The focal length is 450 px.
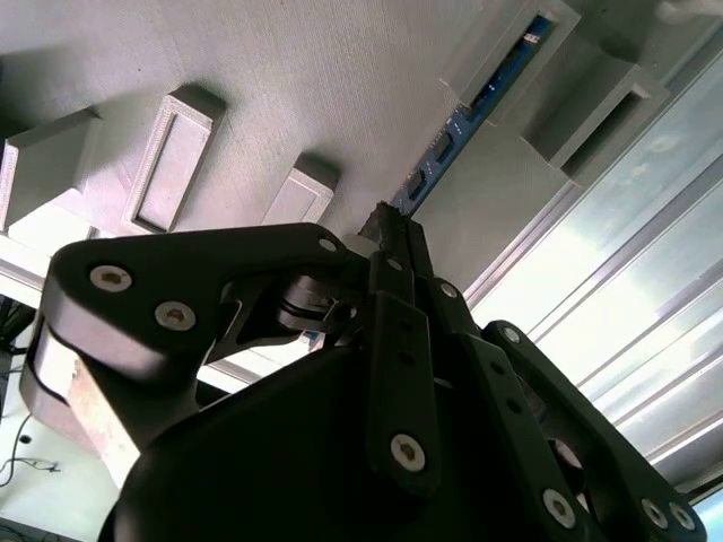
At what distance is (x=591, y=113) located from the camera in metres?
0.131

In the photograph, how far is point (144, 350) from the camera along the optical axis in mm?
68

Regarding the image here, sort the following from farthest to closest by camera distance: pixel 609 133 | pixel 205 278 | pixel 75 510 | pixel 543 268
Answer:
1. pixel 75 510
2. pixel 543 268
3. pixel 609 133
4. pixel 205 278

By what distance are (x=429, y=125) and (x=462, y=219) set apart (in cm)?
4.0

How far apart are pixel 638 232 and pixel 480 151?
0.079 metres

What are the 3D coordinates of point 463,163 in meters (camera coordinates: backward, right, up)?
(-0.165, 0.038, 0.038)

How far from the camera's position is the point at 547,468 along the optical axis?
0.074 m

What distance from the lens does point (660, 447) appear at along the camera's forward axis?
0.254 meters

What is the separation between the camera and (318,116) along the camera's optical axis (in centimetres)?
15.8

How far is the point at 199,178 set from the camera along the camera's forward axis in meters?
0.172

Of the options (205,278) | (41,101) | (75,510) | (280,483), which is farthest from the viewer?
(75,510)

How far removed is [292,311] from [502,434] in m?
0.058

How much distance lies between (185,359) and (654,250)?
19.2cm

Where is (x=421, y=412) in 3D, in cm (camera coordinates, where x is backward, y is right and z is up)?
(-7.5, 1.0, -2.5)

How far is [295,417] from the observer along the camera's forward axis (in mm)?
71

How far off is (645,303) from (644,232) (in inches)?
1.51

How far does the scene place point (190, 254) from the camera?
9.0cm

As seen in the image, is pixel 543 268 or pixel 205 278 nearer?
pixel 205 278

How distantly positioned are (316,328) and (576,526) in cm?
7.0

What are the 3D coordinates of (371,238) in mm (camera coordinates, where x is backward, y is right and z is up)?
(-149, 4, 9)

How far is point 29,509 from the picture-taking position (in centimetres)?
173.0

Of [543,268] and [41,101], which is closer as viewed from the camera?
[41,101]

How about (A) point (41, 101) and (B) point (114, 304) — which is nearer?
(B) point (114, 304)
